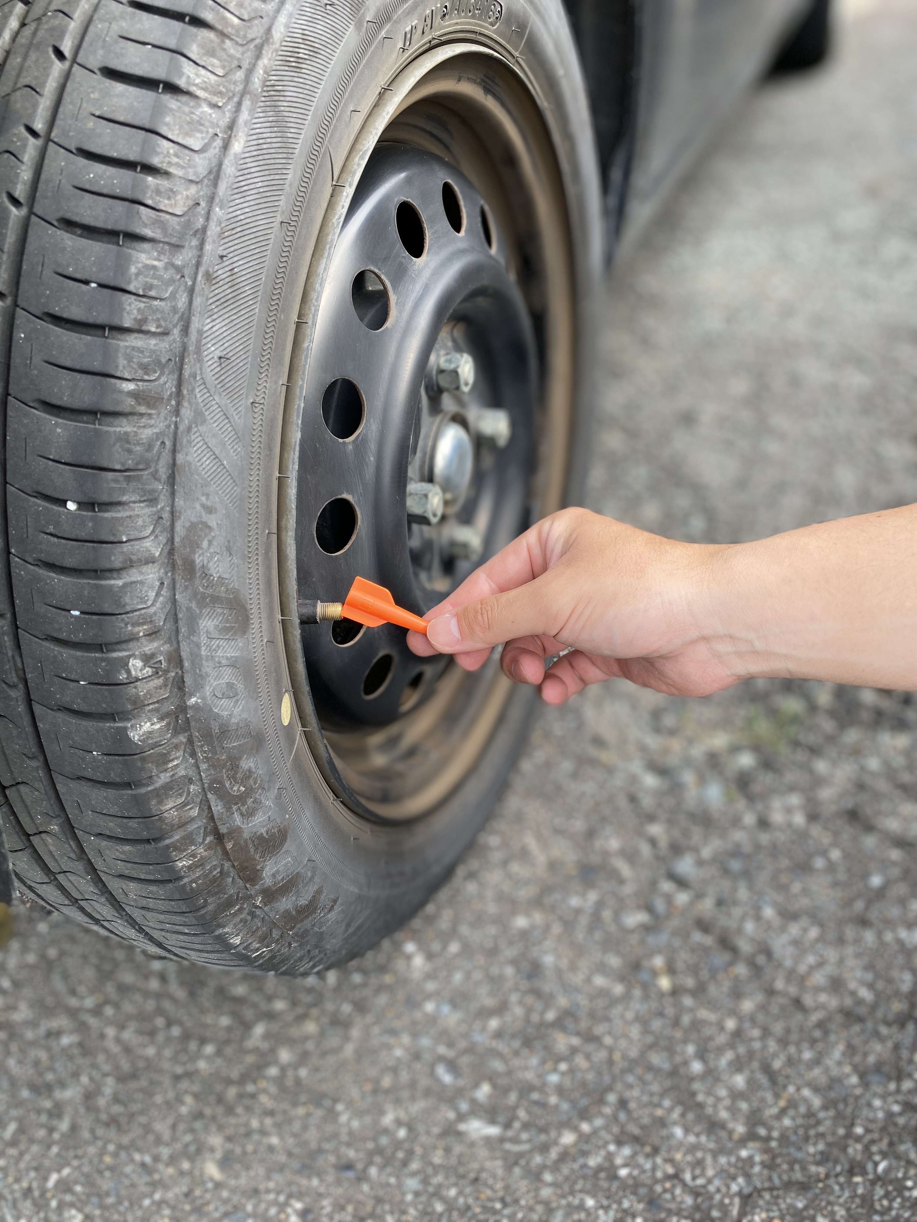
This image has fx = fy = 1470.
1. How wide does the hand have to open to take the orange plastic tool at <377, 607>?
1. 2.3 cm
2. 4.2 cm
1
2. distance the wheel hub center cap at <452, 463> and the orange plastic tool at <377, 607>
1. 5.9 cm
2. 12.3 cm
2
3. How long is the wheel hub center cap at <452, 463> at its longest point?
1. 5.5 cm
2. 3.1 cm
1
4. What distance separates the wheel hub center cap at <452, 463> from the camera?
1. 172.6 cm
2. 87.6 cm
2
